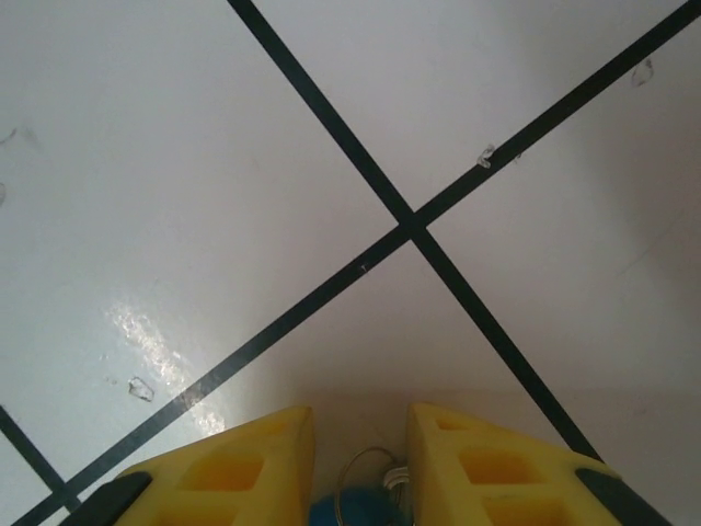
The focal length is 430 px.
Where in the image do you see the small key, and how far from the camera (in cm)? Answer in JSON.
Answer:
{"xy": [397, 478], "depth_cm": 9.6}

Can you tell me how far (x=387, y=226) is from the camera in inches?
3.63

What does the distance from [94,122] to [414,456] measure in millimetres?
96

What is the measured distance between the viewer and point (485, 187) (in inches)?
3.58

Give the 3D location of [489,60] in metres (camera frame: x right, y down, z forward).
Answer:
(0.029, -0.043, 0.089)

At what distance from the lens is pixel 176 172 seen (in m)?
0.093

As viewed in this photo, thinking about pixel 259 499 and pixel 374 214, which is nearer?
pixel 259 499

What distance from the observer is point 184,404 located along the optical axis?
0.317 feet

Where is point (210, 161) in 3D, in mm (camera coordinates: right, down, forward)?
(-30, -23, 92)

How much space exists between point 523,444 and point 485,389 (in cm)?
2.4

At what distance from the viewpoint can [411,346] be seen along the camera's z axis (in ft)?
0.308

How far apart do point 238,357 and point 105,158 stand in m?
0.052

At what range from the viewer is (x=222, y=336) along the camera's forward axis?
0.095 meters

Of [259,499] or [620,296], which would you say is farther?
[620,296]

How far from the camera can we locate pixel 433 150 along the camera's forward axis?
0.297 ft

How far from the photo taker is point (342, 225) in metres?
0.092

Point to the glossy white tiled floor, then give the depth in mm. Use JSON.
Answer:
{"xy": [219, 164], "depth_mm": 92}

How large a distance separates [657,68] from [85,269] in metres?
0.128
